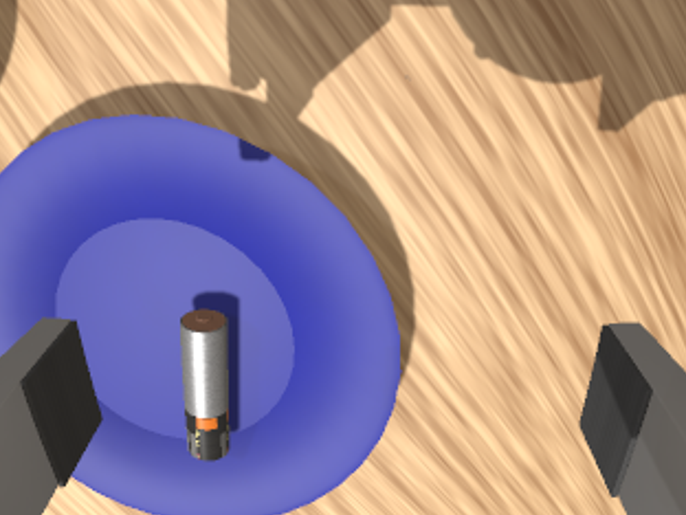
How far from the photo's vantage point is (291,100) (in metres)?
0.154

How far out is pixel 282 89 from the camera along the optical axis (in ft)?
0.500

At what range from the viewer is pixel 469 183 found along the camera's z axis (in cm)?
16.1

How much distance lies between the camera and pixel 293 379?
182mm

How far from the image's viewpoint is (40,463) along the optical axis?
73 mm

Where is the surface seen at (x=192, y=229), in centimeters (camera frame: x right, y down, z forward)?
(-4.4, -0.8, 16.5)

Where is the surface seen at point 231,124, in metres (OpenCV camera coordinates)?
(-0.031, -0.037, 0.157)

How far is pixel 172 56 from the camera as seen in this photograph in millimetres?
150

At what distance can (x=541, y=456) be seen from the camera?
19.8 cm

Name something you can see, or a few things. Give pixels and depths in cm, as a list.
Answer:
- plate (163, 256): 16.8 cm
- battery (205, 381): 16.7 cm

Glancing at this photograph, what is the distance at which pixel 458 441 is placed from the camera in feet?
0.643
